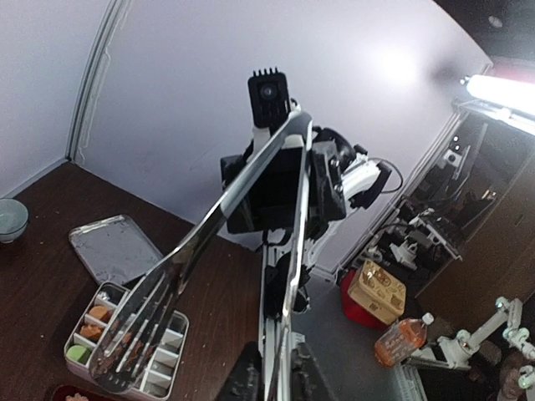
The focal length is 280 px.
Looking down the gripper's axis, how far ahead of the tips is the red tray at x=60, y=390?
About 7.5 cm.
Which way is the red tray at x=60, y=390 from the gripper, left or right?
Left.
